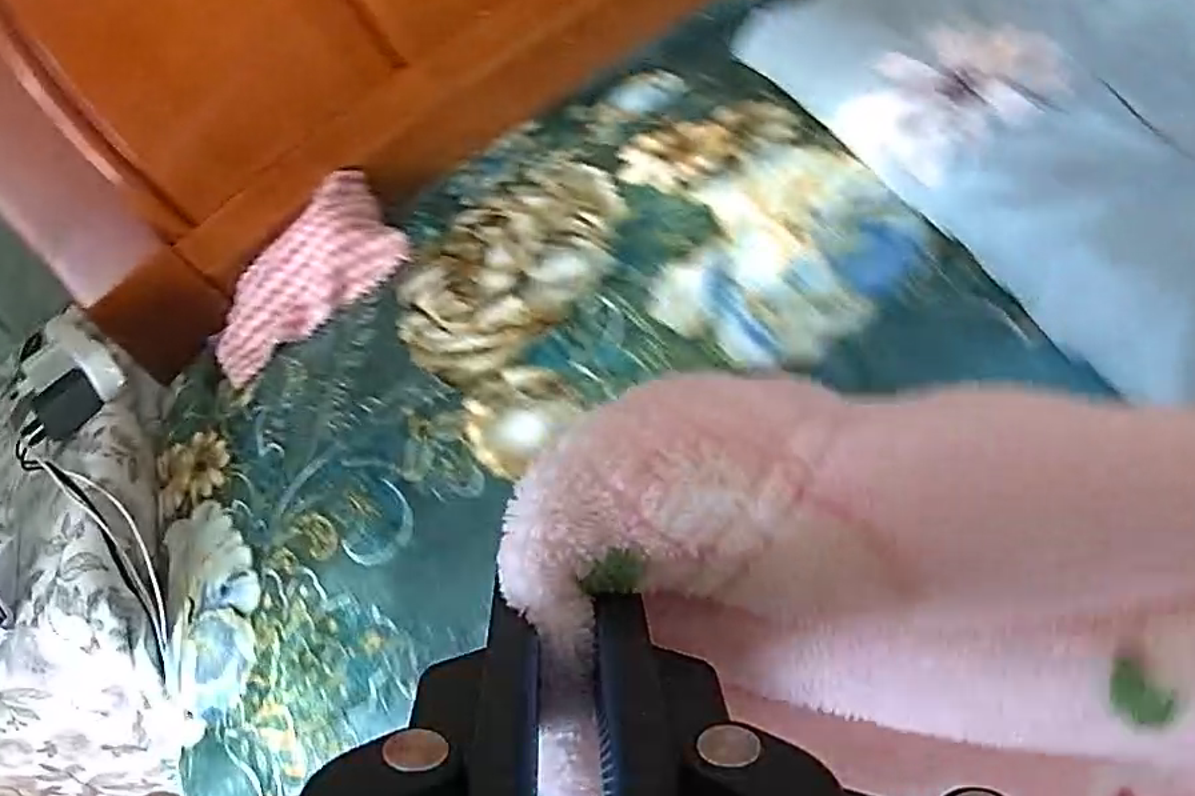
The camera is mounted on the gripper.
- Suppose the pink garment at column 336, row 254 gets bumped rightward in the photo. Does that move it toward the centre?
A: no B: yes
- B
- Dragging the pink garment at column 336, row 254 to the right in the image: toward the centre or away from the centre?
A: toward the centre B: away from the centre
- A
